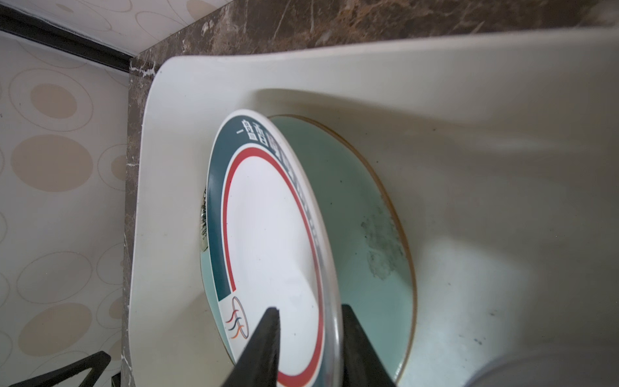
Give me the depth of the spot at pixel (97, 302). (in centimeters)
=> 52.0 centimeters
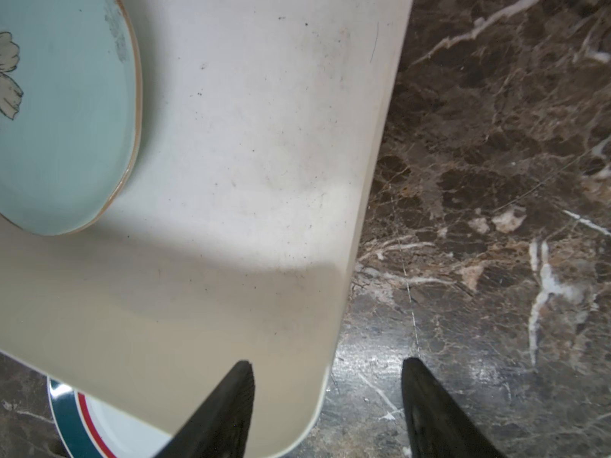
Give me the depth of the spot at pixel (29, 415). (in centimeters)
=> 31.5 centimeters
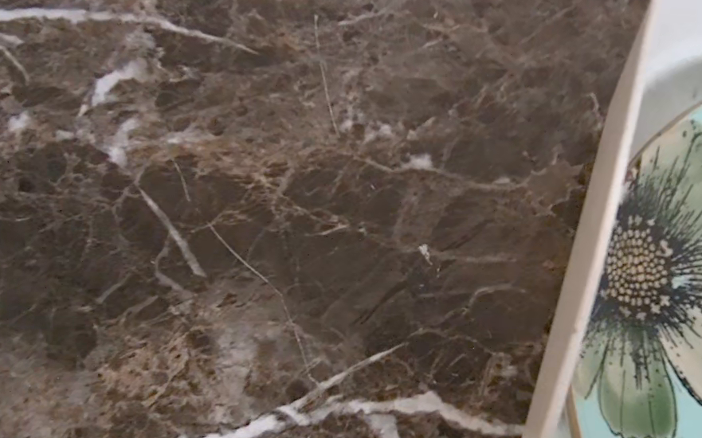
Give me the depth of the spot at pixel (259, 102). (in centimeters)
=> 22.8 centimeters
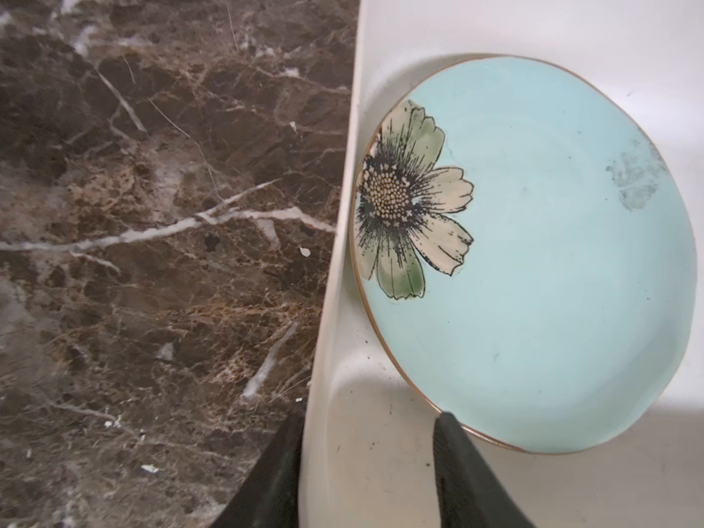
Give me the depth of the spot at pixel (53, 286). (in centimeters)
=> 15.7 centimeters
